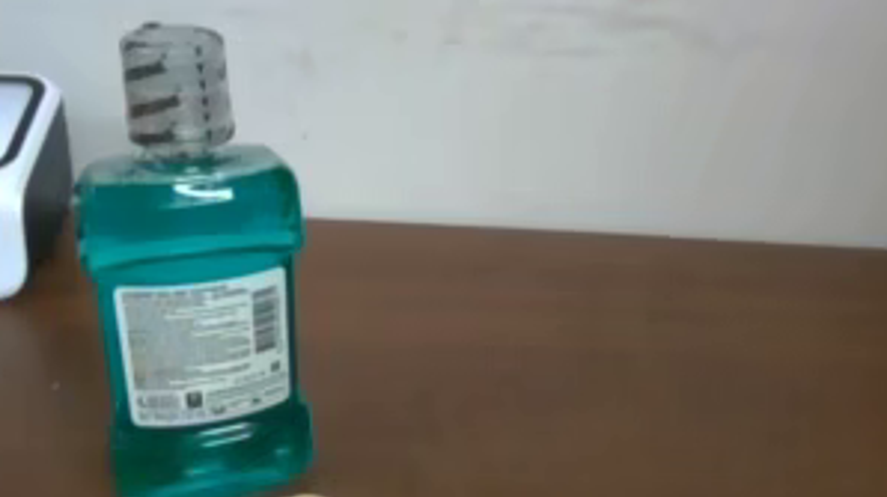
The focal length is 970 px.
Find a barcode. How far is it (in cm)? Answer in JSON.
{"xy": [272, 293], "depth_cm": 34.5}
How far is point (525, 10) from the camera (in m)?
0.573
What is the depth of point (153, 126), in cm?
30.6
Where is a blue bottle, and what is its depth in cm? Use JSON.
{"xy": [191, 233], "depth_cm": 31.9}
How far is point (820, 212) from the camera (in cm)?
64.0
